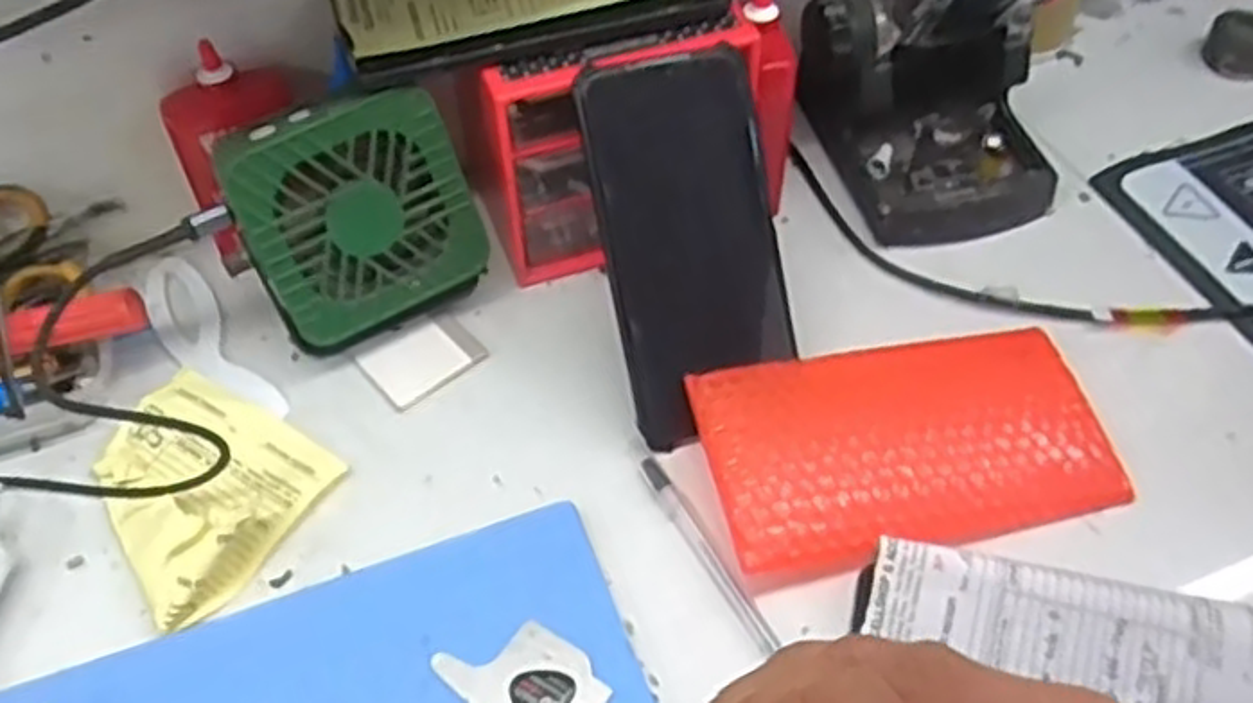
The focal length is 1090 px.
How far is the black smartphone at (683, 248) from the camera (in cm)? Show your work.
Opposite edges: (624, 66), (688, 443)
Real size across the view ≈ 16.7 cm
Size in the image = √((688 − 624)² + (443 − 66)²) = 382 px
Distance = focal length × real size ÷ size in the image = 1090 × 16.7 ÷ 382 = 47.7 cm
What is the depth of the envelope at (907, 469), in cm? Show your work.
Opposite edges: (716, 491), (1091, 404)
Real size across the view ≈ 16.6 cm
Size in the image = √((1091 − 716)² + (491 − 404)²) = 385 px
Distance = focal length × real size ÷ size in the image = 1090 × 16.6 ÷ 385 = 47.0 cm
